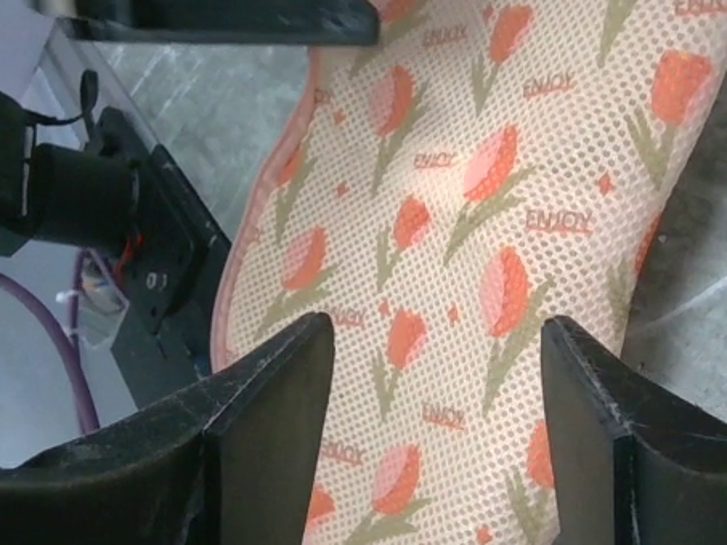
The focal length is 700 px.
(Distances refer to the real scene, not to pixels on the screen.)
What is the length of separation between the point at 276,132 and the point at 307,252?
0.12 m

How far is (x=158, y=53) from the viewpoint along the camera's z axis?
528mm

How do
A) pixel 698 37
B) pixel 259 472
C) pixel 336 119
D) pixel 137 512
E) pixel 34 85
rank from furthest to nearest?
1. pixel 34 85
2. pixel 336 119
3. pixel 698 37
4. pixel 259 472
5. pixel 137 512

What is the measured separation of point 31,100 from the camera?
70.4cm

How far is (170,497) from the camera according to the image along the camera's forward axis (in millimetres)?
71

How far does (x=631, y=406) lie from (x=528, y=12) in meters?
0.19

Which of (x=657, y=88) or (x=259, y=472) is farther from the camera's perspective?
(x=657, y=88)

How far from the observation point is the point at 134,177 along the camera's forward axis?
18.99 inches

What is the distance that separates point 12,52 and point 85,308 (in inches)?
11.85

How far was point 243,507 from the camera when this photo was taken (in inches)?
3.61

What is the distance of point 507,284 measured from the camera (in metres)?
0.23

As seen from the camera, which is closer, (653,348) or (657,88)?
(657,88)

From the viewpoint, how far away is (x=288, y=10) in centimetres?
23.9

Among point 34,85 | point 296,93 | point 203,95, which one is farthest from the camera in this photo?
point 34,85

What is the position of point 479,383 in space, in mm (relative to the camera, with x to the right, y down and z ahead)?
(39, 37, 231)

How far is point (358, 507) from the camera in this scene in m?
0.27

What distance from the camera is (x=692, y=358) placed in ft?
0.69

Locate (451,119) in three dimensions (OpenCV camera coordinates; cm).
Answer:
(3.4, -5.9, 26.3)

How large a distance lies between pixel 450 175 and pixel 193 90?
0.917 feet

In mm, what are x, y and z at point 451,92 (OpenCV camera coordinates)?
(35, -70, 267)

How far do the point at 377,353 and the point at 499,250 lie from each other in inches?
2.78

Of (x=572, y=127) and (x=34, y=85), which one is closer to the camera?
(x=572, y=127)
